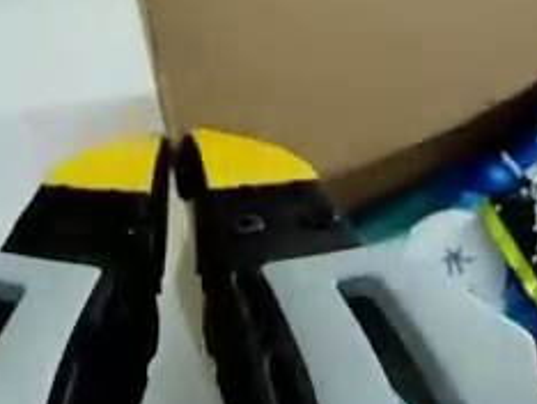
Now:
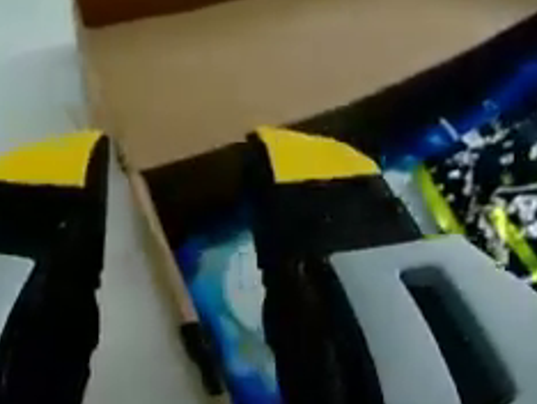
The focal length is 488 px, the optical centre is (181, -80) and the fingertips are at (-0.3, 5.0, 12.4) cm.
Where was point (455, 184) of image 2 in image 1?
[523, 221]
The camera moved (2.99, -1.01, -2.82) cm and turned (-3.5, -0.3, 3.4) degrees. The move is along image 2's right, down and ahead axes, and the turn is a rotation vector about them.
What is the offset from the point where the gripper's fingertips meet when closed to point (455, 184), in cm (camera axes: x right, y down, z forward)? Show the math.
Match in image 1: (523, 221)
Lens distortion: too large to triangulate
Depth by eye ~ 18.2 cm
Right of the camera ~ 13.2 cm
Down from the camera ~ 12.7 cm
Offset = (right, down, depth) - fingertips = (13.2, 12.7, 18.2) - (-0.3, 5.0, 12.4) = (13.5, 7.7, 5.8) cm
Between the fingers? no
